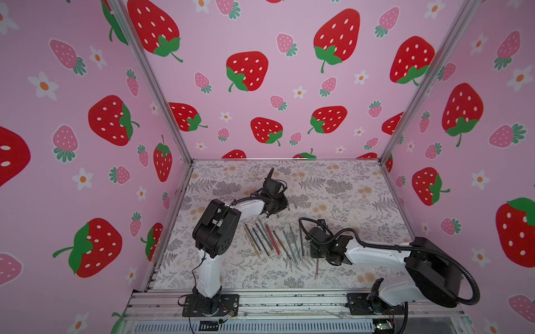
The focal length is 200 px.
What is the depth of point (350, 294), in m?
0.78
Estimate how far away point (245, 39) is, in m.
0.80
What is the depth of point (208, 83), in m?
0.92
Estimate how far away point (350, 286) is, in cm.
79.6
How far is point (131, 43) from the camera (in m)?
0.76
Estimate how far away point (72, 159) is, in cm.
55.4
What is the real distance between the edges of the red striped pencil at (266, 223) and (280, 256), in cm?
16.3
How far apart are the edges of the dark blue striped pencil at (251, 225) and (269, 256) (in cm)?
16.5
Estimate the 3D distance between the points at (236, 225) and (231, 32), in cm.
71.6
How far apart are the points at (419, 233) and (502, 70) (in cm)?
68.8
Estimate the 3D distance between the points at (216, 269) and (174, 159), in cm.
73.7
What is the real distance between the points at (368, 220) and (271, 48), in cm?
87.9
